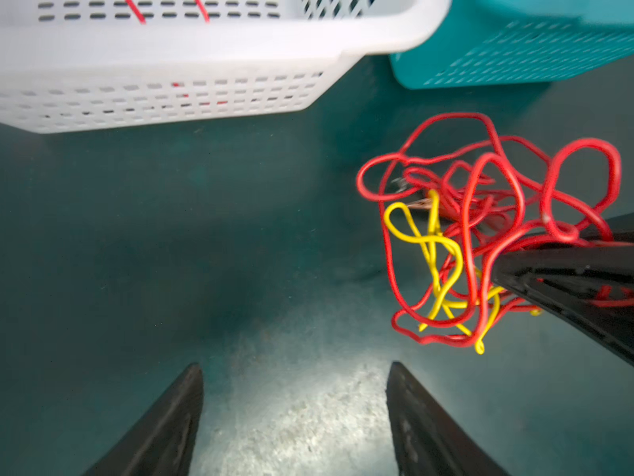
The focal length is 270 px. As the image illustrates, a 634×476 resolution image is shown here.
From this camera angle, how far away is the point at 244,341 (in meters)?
0.170

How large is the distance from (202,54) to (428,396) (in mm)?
123

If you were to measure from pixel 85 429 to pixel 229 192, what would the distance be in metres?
0.152

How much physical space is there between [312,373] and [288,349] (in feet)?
0.070

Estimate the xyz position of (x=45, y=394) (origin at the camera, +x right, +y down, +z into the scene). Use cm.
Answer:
(-15.2, 8.2, 13.8)

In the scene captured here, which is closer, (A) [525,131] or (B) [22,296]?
(B) [22,296]

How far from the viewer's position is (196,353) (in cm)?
16.2

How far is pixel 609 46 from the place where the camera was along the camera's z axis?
211 millimetres

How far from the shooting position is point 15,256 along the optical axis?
0.142m

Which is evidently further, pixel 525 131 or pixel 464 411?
pixel 525 131

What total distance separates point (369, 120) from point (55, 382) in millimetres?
265

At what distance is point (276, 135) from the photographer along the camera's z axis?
0.647 feet

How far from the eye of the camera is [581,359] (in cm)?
23.7

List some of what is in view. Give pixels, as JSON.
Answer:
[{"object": "cables", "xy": [472, 231]}]

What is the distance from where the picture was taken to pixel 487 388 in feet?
0.693

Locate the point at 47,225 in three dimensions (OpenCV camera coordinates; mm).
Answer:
(-165, -7, 149)

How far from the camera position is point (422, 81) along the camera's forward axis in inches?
8.65

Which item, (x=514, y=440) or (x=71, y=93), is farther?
(x=514, y=440)
